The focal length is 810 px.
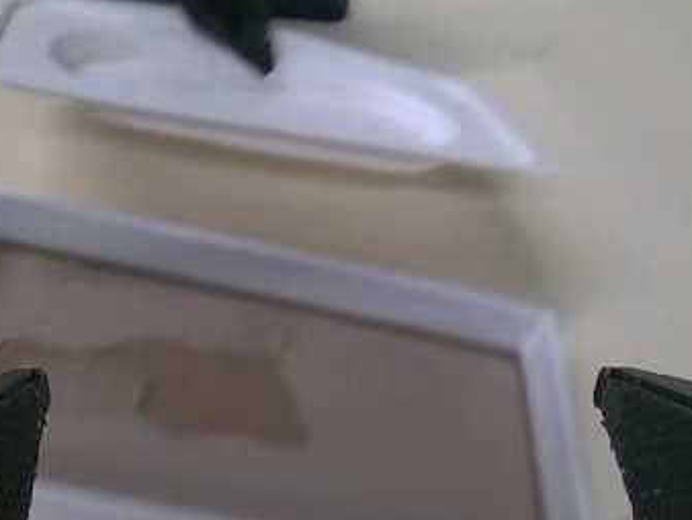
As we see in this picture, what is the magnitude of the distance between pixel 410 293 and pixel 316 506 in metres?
0.08

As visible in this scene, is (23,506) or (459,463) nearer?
(23,506)

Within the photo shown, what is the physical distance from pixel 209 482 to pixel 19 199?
0.11m

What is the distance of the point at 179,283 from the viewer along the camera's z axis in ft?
0.78

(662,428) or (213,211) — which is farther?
(213,211)

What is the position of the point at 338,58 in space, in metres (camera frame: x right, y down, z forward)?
(-0.003, -0.072, 0.301)

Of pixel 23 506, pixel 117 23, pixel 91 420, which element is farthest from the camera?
pixel 117 23

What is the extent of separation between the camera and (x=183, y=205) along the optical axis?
262 millimetres

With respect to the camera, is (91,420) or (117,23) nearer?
(91,420)

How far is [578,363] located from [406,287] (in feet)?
0.19

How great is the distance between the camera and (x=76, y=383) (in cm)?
20.3

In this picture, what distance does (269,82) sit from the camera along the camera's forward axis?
11.18 inches

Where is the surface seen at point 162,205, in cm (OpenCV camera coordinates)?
(-5.9, -1.7, 25.9)

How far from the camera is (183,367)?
0.22 meters

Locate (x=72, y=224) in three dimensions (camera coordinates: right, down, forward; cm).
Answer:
(-8.2, -1.1, 23.8)

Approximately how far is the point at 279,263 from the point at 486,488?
3.47 inches

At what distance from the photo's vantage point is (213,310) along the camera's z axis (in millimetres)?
234

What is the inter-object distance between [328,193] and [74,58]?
9.7cm

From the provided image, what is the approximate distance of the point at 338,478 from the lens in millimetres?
202

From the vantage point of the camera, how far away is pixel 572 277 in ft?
0.93

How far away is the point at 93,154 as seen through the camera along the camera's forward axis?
27.0 centimetres

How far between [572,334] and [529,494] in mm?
65

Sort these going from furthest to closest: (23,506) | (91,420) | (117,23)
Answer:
(117,23), (91,420), (23,506)
